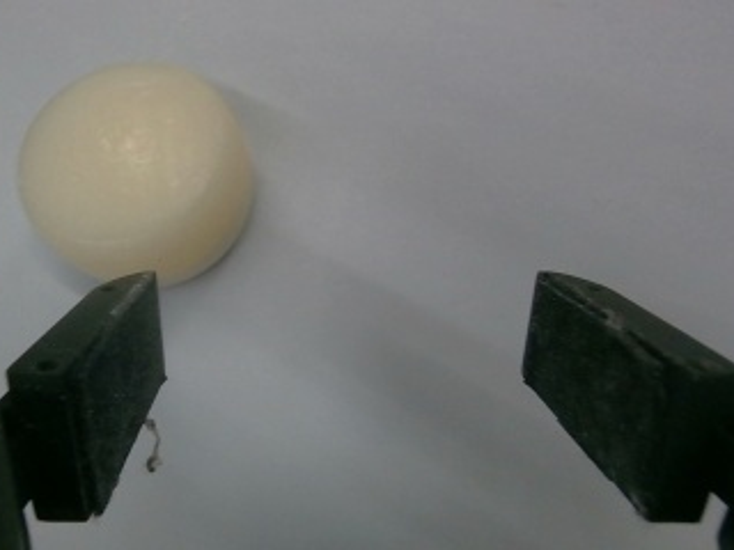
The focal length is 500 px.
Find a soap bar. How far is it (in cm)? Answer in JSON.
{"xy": [136, 173], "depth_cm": 13.2}
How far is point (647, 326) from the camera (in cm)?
7.3
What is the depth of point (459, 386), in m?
0.143
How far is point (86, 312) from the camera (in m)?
0.079
